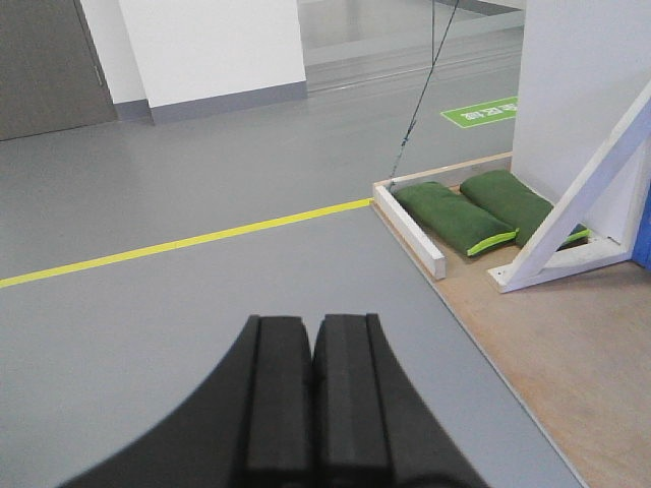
[INFO] the point at (106, 162) z-depth: 9 ft.
[INFO] depth reading for the point at (508, 438): 3 ft.
[INFO] the point at (643, 53) vs the point at (245, 20) farther: The point at (245, 20).
[INFO] the point at (381, 309)/the point at (226, 468) closer to camera: The point at (226, 468).
[INFO] sensor-to-point at (141, 362) distance: 4 ft.
[INFO] the point at (106, 162) to the point at (381, 309) dist: 6 ft.
